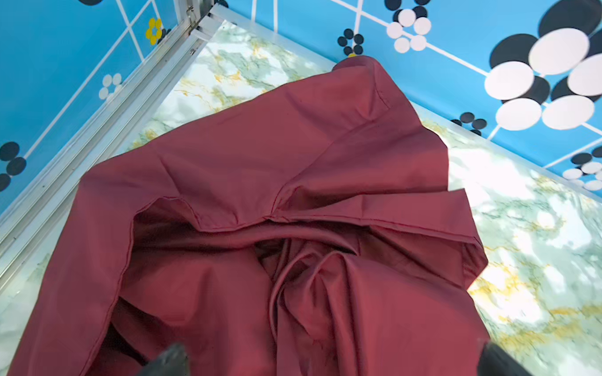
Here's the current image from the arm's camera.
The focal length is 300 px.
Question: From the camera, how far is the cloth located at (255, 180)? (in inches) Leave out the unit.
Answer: 10.2

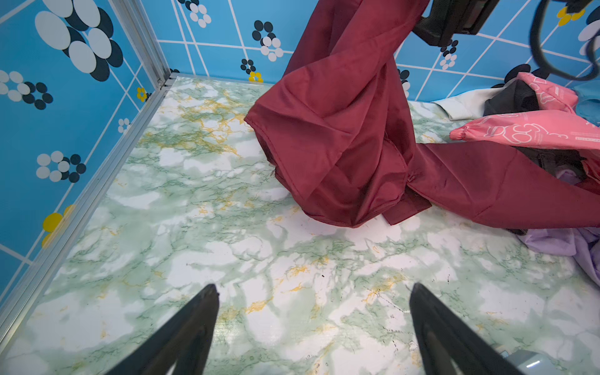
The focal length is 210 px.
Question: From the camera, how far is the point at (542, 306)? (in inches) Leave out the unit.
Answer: 12.6

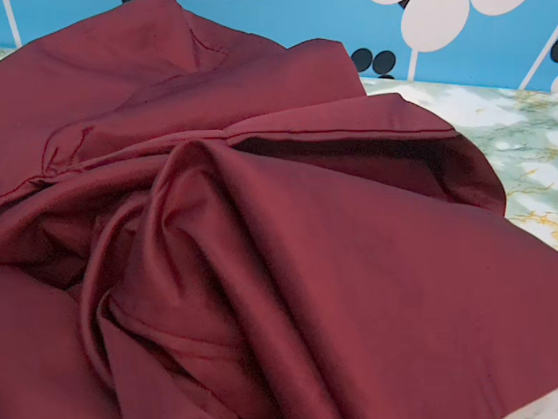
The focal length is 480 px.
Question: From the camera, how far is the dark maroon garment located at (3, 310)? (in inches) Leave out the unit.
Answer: 5.5

